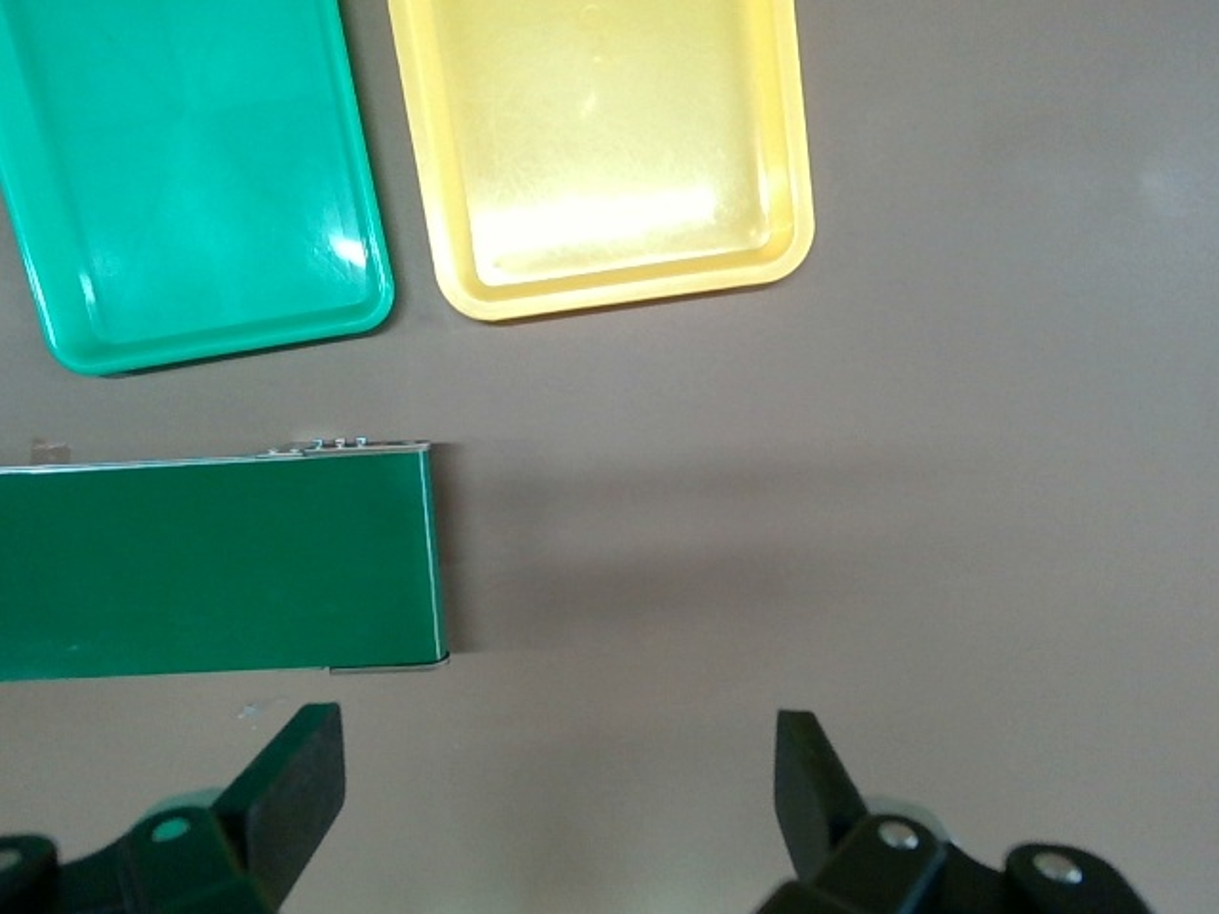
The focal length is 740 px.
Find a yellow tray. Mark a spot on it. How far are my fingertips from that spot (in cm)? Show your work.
Where the fingertips would meet: at (565, 728), depth ~ 16.4 cm
Yellow tray: at (612, 147), depth ~ 51.7 cm
Ahead = object depth - fingertip depth = 51.7 - 16.4 = 35.3 cm
Right of the fingertips ~ 0.9 cm
Down from the fingertips ~ -28.0 cm
Straight-line distance = sqrt(ahead**2 + right**2 + down**2) = sqrt(35.3**2 + 0.9**2 + (-28.0)**2) = 45.1 cm
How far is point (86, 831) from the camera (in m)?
0.611
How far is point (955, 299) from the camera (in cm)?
53.6
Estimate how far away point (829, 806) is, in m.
0.114
